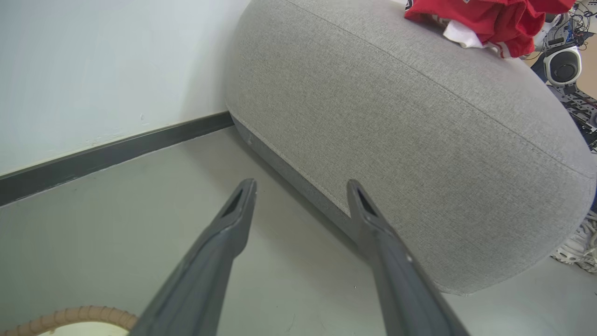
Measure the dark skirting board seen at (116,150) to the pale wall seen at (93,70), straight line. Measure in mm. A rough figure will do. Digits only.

147

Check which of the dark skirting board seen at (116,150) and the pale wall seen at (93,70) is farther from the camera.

dark skirting board

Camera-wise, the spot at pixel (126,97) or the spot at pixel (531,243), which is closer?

spot at pixel (531,243)

